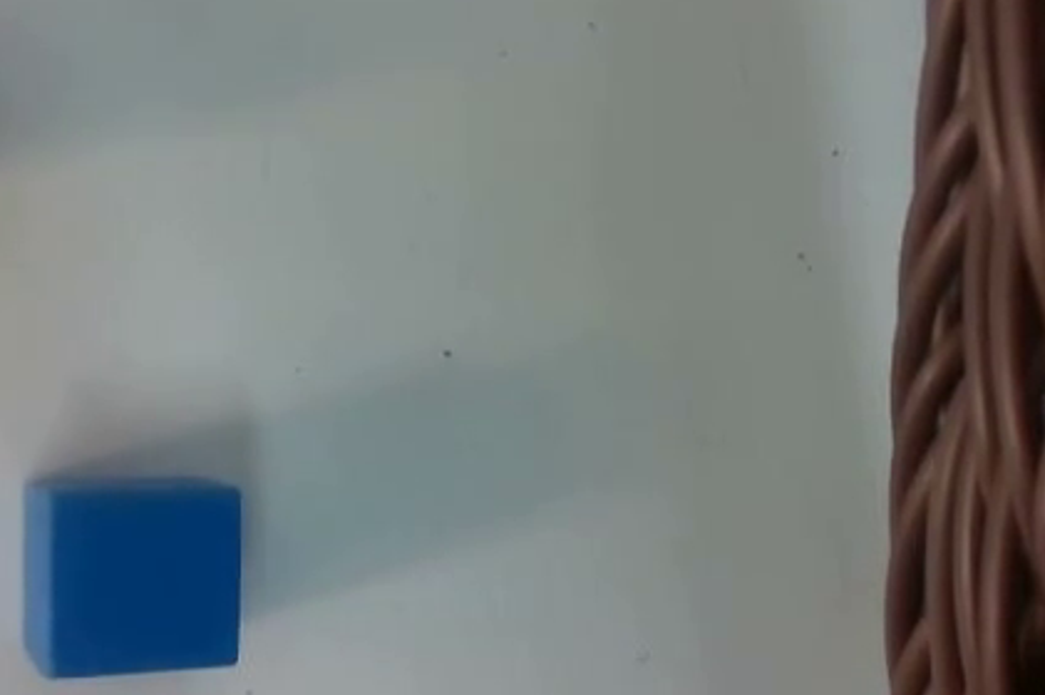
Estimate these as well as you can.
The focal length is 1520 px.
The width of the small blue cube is 0.033 m.
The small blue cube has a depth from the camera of 0.232 m.
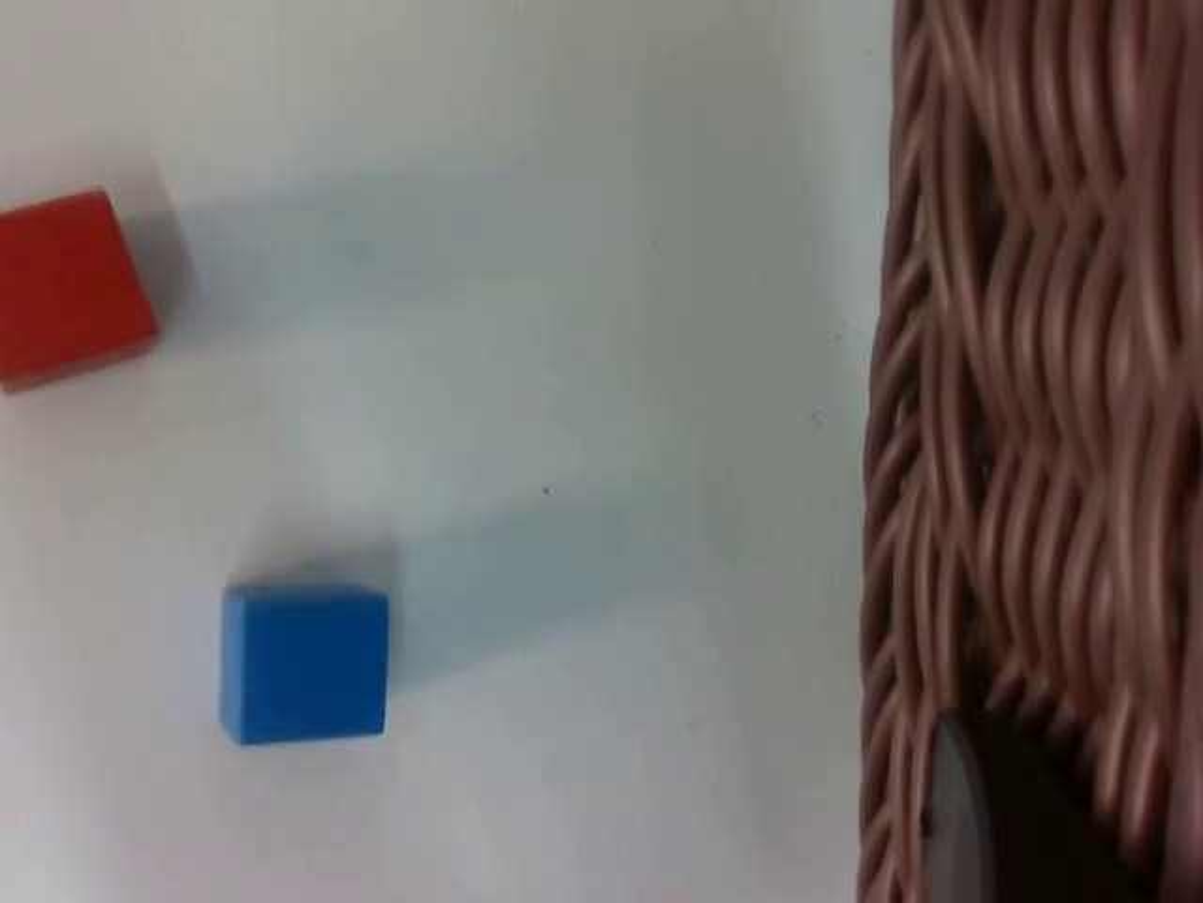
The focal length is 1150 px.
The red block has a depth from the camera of 0.216 m.
